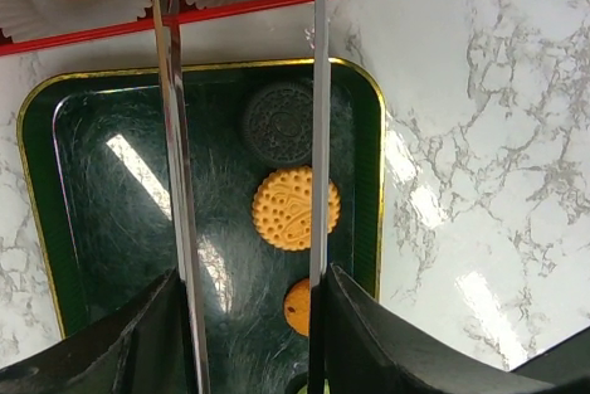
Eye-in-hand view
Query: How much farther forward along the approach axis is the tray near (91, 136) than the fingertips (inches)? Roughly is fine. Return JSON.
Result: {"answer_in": 5}
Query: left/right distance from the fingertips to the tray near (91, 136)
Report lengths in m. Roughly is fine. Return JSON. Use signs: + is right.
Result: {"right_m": -0.09}
